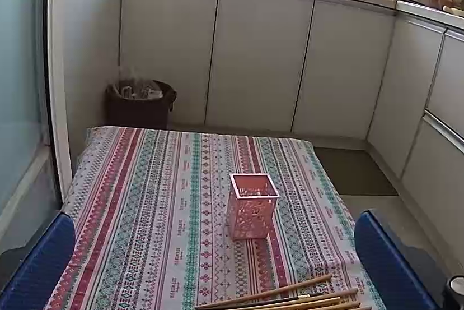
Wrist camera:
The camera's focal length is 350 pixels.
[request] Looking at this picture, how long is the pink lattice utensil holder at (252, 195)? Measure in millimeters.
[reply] about 122 millimeters
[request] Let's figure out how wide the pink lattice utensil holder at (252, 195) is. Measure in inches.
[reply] about 3.2 inches
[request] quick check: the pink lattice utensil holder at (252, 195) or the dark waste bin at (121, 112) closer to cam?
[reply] the pink lattice utensil holder
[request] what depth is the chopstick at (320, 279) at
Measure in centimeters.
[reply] about 51.6 centimeters
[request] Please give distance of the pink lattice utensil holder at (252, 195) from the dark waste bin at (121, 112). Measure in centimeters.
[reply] about 78.3 centimeters
